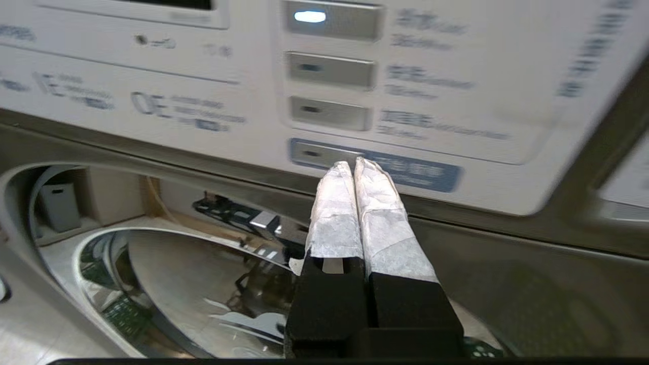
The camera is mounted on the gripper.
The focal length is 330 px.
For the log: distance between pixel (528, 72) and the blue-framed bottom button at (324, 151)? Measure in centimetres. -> 7.4
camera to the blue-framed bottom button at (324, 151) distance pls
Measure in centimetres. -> 13.2
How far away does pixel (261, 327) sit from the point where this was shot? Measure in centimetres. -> 34.1
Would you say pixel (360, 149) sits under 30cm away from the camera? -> Yep
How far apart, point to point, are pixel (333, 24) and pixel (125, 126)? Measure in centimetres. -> 10.4
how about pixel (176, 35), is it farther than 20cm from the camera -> Nope
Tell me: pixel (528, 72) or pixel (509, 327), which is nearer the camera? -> pixel (528, 72)
